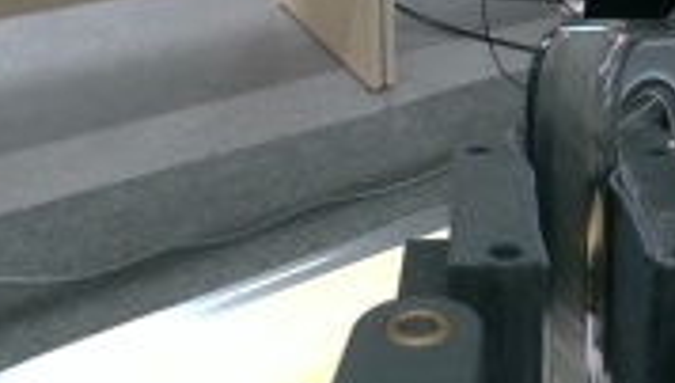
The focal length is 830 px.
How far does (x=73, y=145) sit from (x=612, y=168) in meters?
1.757

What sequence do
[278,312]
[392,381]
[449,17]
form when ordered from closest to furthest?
[392,381], [278,312], [449,17]

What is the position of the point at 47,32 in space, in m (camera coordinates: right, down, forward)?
(-0.700, -0.397, 2.170)

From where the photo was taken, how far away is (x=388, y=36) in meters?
1.794

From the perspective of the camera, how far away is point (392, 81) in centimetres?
187.0

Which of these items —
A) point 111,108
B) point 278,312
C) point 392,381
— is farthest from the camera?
point 111,108

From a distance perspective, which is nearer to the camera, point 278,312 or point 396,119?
point 278,312

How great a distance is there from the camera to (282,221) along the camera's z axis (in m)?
1.528

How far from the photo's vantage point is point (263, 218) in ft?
5.045

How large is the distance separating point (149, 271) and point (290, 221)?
0.247 m

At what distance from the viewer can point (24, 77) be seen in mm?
2001

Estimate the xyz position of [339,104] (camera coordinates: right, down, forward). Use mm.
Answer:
(10, -192, 1830)

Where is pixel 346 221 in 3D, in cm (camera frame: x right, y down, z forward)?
(2.3, 5.4, 151.5)

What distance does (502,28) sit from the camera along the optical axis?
81.59 inches

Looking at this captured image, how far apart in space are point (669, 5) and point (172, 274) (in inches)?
40.62

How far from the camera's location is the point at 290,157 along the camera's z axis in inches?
66.28

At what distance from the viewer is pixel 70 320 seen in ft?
4.504

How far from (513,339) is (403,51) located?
1.979 meters

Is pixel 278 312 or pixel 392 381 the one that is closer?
pixel 392 381

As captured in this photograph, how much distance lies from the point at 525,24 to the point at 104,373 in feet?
6.077

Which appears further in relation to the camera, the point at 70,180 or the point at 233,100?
the point at 233,100

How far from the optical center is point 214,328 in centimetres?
41.7

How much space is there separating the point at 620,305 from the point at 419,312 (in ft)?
0.091
